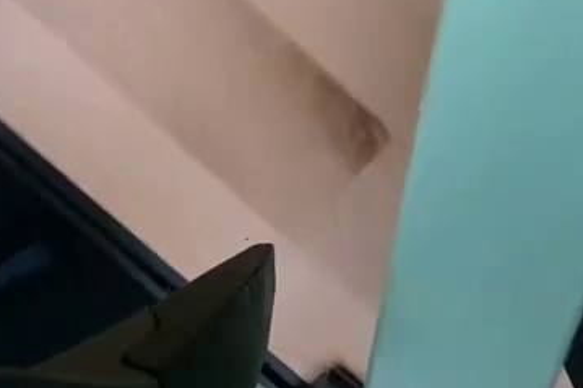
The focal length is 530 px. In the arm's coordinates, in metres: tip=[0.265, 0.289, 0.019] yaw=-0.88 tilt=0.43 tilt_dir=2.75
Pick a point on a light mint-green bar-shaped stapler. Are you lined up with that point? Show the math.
Light mint-green bar-shaped stapler: at (548, 135)
Where the gripper would land: (405, 261)
Gap right in the picture ≈ 0.022 m
Gap up in the picture ≈ 0.047 m
Picture right, in the arm's axes = (cos(yaw), sin(yaw)) = (cos(-0.88), sin(-0.88)) = (0.637, -0.771)
Picture up, in the arm's axes = (-sin(yaw), cos(yaw)) = (0.771, 0.637)
Move = gap right × picture right + gap up × picture up = 0.022 × (0.637, -0.771) + 0.047 × (0.771, 0.637) = (0.050, 0.013) m
Goal = tip + move = (0.265, 0.289) + (0.050, 0.013) = (0.315, 0.302) m
Length of the move = √(0.050² + 0.013²) = 0.052 m
Lined up (within 0.02 m)? 0.052 ≥ 0.02, so no
